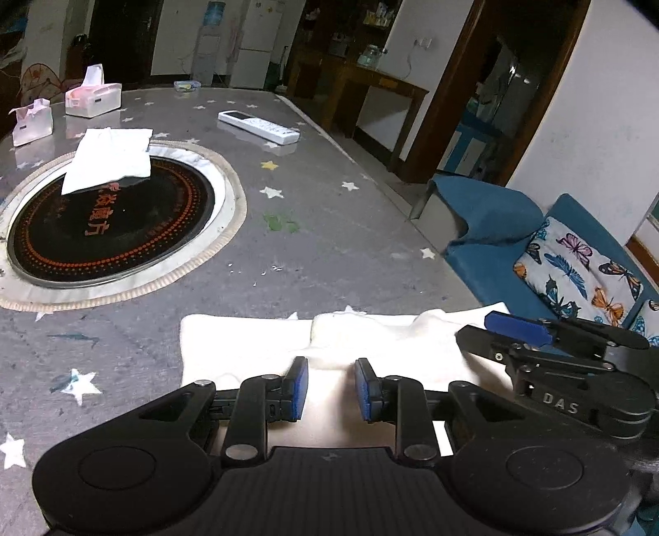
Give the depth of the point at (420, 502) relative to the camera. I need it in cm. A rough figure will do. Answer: roughly 4 centimeters
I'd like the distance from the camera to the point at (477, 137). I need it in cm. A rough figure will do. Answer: roughly 254 centimeters
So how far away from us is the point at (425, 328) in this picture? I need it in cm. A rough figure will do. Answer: roughly 21 centimeters
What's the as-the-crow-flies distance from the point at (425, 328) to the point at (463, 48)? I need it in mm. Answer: roughly 2296 millimeters
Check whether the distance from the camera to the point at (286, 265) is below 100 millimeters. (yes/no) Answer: no
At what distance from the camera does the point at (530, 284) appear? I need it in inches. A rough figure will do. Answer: roughly 40 inches
